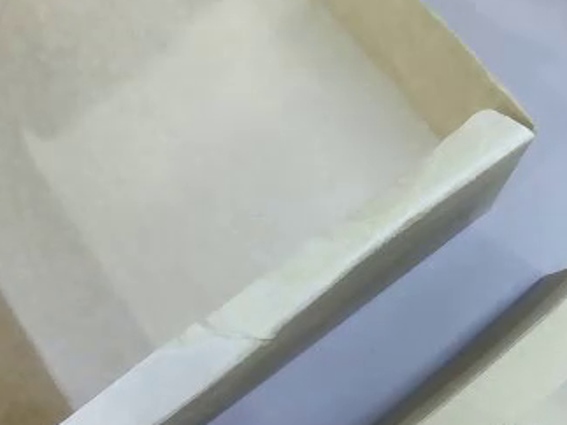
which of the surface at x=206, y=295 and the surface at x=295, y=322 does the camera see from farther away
The surface at x=206, y=295
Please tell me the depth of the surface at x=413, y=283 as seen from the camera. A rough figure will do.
About 23 centimetres
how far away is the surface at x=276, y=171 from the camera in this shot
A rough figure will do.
About 25 centimetres
